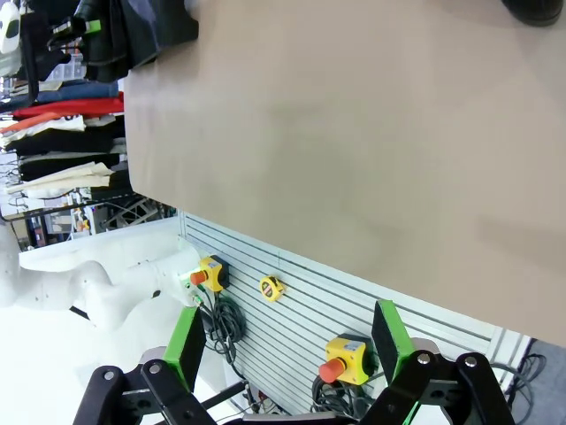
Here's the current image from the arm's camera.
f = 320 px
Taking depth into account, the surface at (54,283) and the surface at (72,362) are 42.9 inches apart.
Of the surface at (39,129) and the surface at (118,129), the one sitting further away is the surface at (118,129).
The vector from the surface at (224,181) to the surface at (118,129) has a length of 58.5 inches.
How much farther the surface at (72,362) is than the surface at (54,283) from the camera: 27.2 inches.
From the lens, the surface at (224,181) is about 22.5 inches away.
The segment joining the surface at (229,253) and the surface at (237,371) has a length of 18.1 inches.
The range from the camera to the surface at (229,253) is 35.0 inches.
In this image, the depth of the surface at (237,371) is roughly 40.6 inches.
